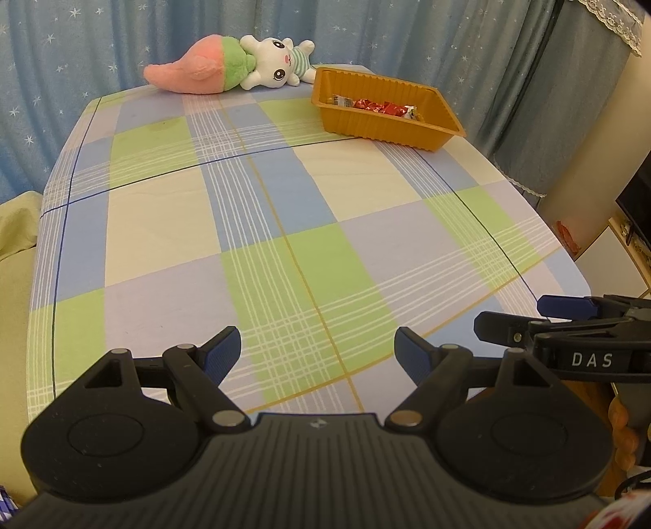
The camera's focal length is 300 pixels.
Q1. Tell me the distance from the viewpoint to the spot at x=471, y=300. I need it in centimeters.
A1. About 33.5 centimeters

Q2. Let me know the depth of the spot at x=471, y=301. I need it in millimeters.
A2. About 334 millimeters

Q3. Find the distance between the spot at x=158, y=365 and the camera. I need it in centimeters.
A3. About 8.8 centimeters

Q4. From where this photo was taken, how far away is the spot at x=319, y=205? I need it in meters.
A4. About 0.398 meters

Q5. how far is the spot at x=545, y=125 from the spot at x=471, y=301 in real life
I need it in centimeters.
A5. About 122.2 centimeters

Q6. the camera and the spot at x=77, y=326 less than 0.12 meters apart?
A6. No

